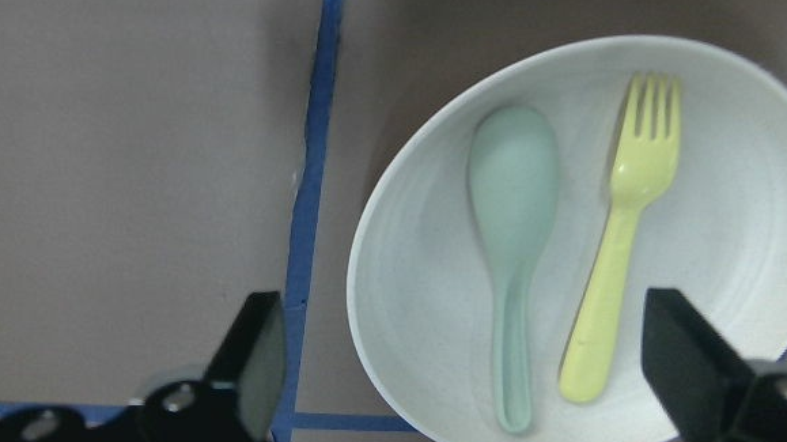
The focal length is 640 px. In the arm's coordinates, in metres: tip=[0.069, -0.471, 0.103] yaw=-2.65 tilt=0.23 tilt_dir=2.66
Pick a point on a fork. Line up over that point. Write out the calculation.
Fork: at (646, 157)
Spot straight below the gripper: (422, 171)
Gap right in the image ≈ 0.087 m
Gap up in the image ≈ 0.001 m
Image right, in the arm's axes = (cos(yaw), sin(yaw)) = (cos(-2.65), sin(-2.65)) = (-0.882, -0.472)
Image up, in the arm's axes = (-sin(yaw), cos(yaw)) = (0.472, -0.882)
Move = gap right × image right + gap up × image up = 0.087 × (-0.882, -0.472) + 0.001 × (0.472, -0.882) = (-0.076, -0.042) m
Goal = tip + move = (0.069, -0.471) + (-0.076, -0.042) = (-0.007, -0.513) m
Length of the move = √((-0.076)² + (-0.042)²) = 0.087 m
Lined up already (within 0.02 m)? 0.087 ≥ 0.02, so no
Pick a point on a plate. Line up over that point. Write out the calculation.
Plate: at (740, 233)
Spot straight below the gripper: (422, 171)
Gap right in the image ≈ 0.141 m
Gap up in the image ≈ -0.044 m
Image right, in the arm's axes = (cos(yaw), sin(yaw)) = (cos(-2.65), sin(-2.65)) = (-0.882, -0.472)
Image up, in the arm's axes = (-sin(yaw), cos(yaw)) = (0.472, -0.882)
Move = gap right × image right + gap up × image up = 0.141 × (-0.882, -0.472) + (-0.044) × (0.472, -0.882) = (-0.145, -0.028) m
Goal = tip + move = (0.069, -0.471) + (-0.145, -0.028) = (-0.076, -0.499) m
Length of the move = √((-0.145)² + (-0.028)²) = 0.148 m
Lined up already (within 0.02 m)? 0.148 ≥ 0.02, so no
